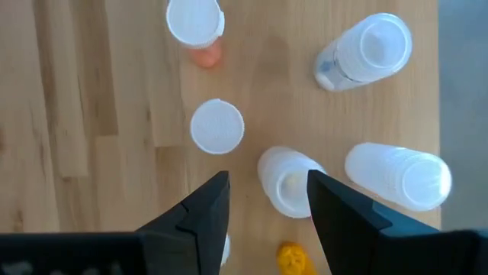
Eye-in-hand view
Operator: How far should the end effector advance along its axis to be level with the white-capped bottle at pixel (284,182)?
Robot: 0.021 m.
